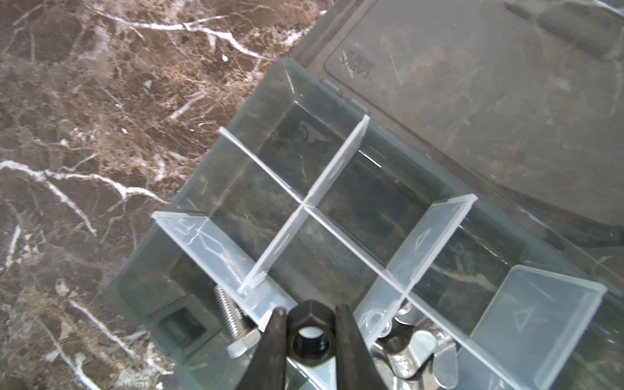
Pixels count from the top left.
> How far away does the point at (255, 224) sit from the point where this was shot?
a) 0.190 metres
b) 0.102 metres
a
> Say the depth of the point at (296, 96).
a) 0.189 metres
b) 0.121 metres
a
> Which of the point at (352, 275) and the point at (370, 341) is at the greater distance from the camera?
a) the point at (370, 341)
b) the point at (352, 275)
b
> Any idea how far the point at (352, 275) is from the point at (296, 96)?
a) 0.313 metres
b) 0.215 metres
c) 0.148 metres
d) 0.455 metres
c
> Range to the point at (424, 257)?
a) 0.054 metres
b) 0.082 metres
c) 0.123 metres
c
> Next: the point at (360, 320) or the point at (200, 23), which is closer to the camera?
a) the point at (360, 320)
b) the point at (200, 23)
a
> how far is it the point at (200, 23) to the point at (370, 341)
a) 0.295 metres
b) 0.458 metres
a
